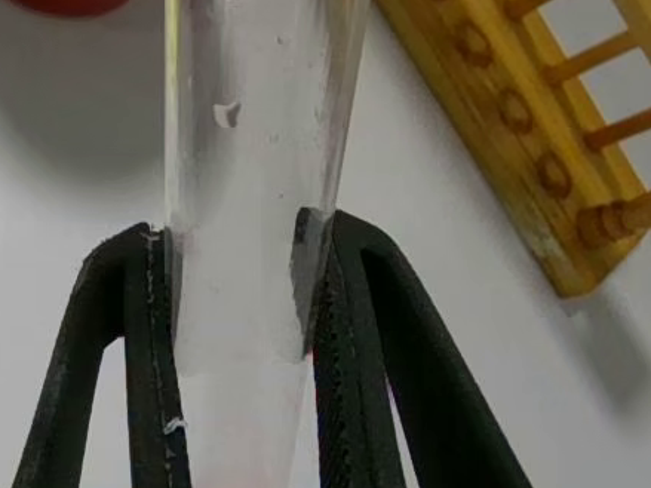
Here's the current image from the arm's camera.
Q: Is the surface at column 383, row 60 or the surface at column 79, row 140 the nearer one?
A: The surface at column 79, row 140
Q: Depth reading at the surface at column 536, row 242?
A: 38 cm
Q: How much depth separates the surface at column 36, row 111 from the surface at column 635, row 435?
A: 12 cm
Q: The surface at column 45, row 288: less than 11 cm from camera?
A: No
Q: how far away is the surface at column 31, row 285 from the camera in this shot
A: 26 cm
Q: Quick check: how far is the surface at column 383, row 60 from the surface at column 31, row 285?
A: 17 cm
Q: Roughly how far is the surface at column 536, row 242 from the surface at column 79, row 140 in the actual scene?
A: 18 cm
